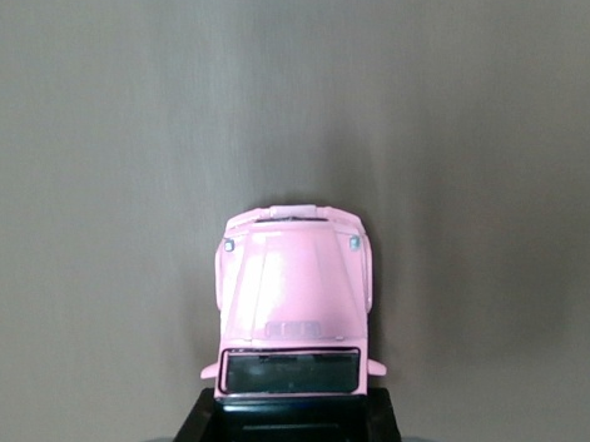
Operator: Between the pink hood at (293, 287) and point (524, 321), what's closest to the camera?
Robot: pink hood at (293, 287)
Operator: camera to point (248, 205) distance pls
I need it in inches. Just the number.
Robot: 6.7
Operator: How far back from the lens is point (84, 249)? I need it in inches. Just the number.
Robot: 6.9
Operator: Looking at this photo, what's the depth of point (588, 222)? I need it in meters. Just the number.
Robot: 0.162
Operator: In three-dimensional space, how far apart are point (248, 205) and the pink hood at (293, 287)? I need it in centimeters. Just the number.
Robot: 3.9
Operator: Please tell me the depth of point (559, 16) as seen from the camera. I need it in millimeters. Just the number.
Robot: 157
